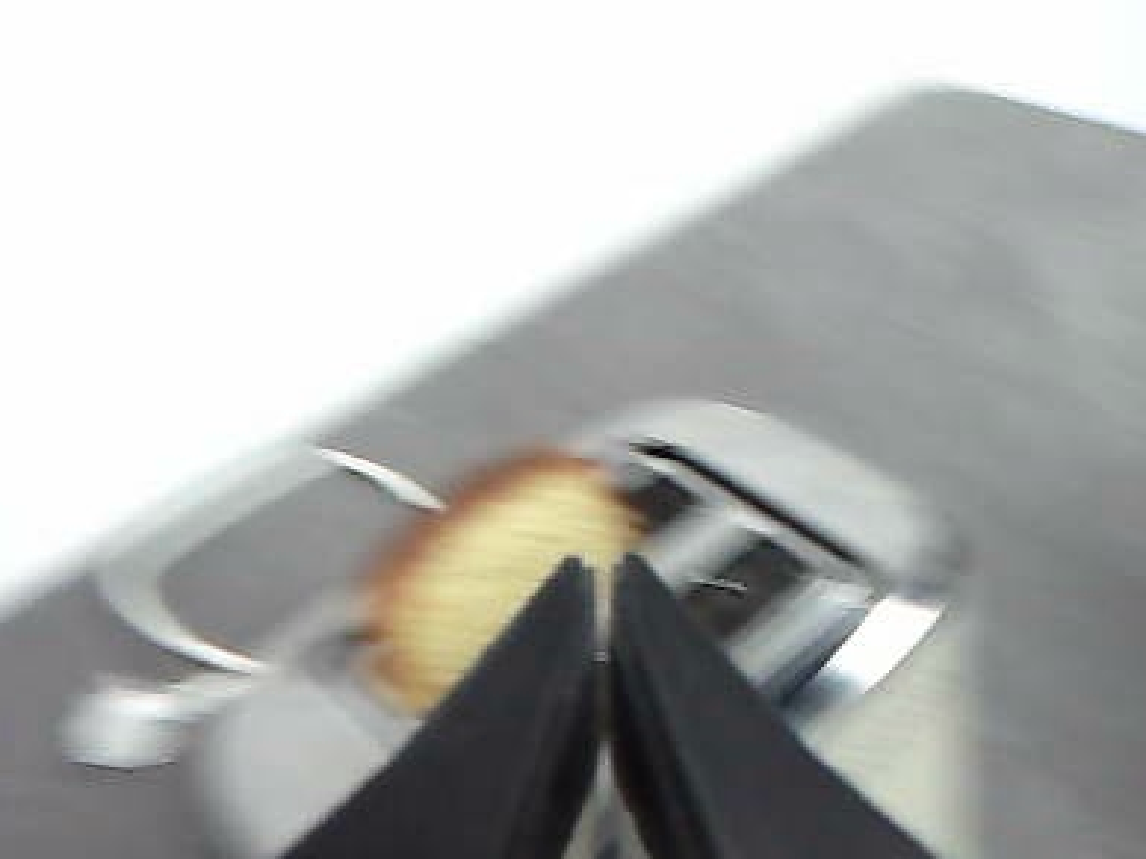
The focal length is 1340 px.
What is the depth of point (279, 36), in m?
0.79
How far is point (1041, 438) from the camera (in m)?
0.81
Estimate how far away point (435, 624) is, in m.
0.44
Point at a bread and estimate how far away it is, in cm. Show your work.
Pixel: (459, 577)
Opposite edges: (371, 653), (606, 479)
Size in pixels = sqrt((606 - 371)^2 + (653 - 479)^2) = 292 px
True size: about 9.9 cm
Depth = focal length * true size / size in pixels = 1340 * 9.9 / 292 = 45.4 cm
